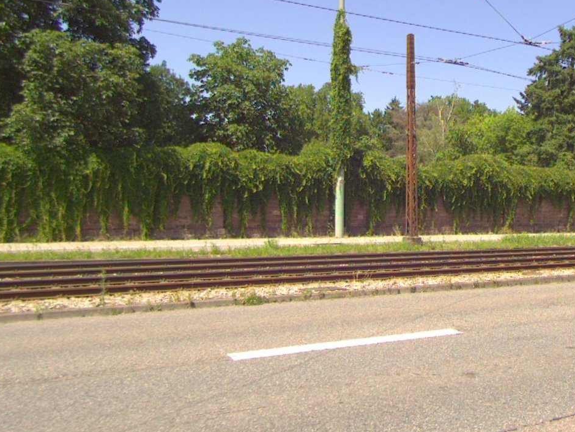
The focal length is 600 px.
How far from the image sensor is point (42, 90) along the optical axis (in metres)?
20.7

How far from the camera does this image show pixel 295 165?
2409 cm

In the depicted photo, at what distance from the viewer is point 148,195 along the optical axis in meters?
22.0

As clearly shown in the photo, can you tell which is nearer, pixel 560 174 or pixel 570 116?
pixel 560 174

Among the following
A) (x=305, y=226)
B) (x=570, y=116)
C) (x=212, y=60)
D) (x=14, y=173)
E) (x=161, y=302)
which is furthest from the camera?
(x=570, y=116)

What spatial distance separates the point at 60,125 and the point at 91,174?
1.77 meters

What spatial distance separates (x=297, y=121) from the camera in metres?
27.3

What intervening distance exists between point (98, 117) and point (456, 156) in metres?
15.6

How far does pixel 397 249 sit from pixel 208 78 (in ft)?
40.9

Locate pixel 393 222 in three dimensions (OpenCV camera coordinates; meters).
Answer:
(4.71, 0.26, 26.36)

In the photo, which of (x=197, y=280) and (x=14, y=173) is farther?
(x=14, y=173)

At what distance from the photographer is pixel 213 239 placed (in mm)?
20876

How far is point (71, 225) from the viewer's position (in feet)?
69.2

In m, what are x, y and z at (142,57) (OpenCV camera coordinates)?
(-5.86, -6.24, 25.59)

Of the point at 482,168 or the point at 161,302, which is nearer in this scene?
the point at 161,302

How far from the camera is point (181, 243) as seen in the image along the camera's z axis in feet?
58.8

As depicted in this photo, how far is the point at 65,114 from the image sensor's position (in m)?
20.8

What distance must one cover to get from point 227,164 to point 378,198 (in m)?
6.87

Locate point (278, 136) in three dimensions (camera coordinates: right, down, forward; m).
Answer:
(-0.38, -3.61, 28.69)

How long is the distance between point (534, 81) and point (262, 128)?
3888 cm

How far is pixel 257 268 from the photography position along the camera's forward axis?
1350cm

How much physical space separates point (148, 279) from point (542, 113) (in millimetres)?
50883

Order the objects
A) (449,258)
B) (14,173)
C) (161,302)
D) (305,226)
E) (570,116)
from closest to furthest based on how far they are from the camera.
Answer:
(161,302), (449,258), (14,173), (305,226), (570,116)
